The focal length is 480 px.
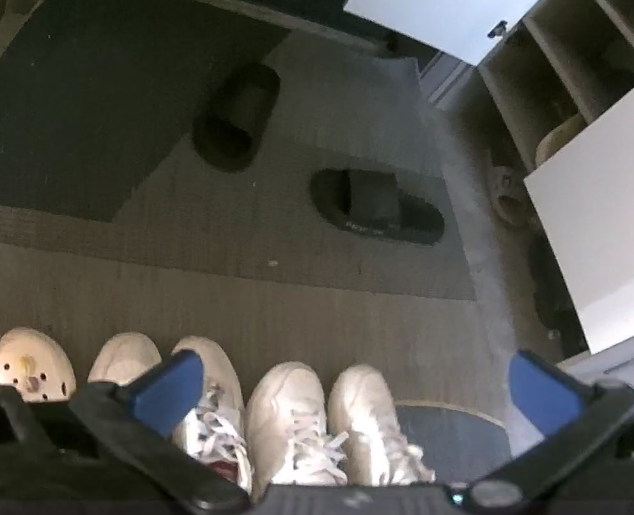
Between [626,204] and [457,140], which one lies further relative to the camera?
[457,140]

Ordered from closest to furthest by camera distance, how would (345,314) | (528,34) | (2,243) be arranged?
(2,243) → (345,314) → (528,34)

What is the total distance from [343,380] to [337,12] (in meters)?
0.90

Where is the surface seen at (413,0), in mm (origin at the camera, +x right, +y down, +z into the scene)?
(197, -552, 899)

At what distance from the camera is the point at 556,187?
813mm

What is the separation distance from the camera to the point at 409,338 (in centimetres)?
80.5

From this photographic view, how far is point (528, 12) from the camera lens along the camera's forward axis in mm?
916

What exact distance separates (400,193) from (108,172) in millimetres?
535

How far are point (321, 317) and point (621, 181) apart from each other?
56.7 cm

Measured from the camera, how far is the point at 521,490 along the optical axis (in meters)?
0.06

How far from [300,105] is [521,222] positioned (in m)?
0.60

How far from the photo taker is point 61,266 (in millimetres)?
599

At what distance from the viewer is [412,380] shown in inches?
30.30

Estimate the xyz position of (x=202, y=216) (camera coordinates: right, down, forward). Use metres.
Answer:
(-0.182, -0.063, 0.737)

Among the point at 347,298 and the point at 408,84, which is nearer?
the point at 347,298

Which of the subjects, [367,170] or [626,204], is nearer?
[626,204]

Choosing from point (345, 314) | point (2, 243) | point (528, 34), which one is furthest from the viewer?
point (528, 34)

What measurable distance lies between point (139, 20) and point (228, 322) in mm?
661

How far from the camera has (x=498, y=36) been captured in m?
0.98

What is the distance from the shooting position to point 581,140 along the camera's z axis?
0.76 metres

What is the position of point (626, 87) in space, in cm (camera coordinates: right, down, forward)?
(73.9, -41.2, 91.2)

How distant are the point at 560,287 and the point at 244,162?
0.73m

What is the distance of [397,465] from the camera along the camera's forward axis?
1.880ft
